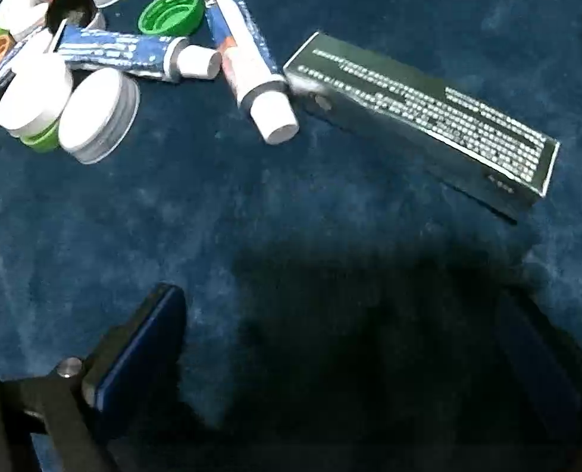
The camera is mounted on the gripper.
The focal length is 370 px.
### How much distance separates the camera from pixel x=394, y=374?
0.090 meters

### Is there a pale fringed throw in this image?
No

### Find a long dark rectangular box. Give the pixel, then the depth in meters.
x=428, y=122, 0.086 meters

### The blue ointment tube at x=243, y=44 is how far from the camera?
0.115 meters

